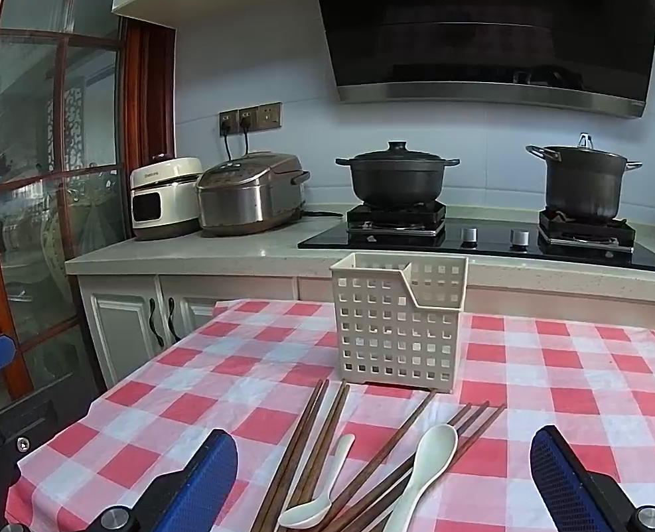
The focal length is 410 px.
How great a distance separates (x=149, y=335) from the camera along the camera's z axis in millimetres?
1018

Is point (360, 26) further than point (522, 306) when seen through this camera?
Yes

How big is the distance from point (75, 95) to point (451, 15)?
4.250 ft

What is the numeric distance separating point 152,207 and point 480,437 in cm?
111.8

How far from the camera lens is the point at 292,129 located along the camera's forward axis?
1354mm

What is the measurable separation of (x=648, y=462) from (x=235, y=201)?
3.345ft

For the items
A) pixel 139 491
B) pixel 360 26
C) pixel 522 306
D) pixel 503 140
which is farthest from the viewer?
pixel 503 140

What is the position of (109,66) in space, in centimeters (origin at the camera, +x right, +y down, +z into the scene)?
(-89.1, -82.4, 133.6)

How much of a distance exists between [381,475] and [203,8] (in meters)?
1.671

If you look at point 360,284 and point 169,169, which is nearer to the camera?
point 360,284

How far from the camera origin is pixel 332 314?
73.6 centimetres

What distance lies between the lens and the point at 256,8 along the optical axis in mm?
1283

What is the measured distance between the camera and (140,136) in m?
1.473

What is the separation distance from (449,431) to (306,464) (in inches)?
5.35

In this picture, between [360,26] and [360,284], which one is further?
[360,26]

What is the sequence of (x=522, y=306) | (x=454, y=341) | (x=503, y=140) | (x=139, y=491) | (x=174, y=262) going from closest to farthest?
1. (x=139, y=491)
2. (x=454, y=341)
3. (x=522, y=306)
4. (x=174, y=262)
5. (x=503, y=140)

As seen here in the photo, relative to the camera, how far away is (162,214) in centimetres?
116.4

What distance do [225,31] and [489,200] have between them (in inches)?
45.09

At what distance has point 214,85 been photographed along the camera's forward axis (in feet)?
4.659

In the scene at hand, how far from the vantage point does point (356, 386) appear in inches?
18.96

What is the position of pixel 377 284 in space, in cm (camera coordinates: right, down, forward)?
(5.4, 2.0, 44.4)

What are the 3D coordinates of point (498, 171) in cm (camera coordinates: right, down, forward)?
(50.6, -30.2, 115.1)

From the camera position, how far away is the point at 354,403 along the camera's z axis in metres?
0.445
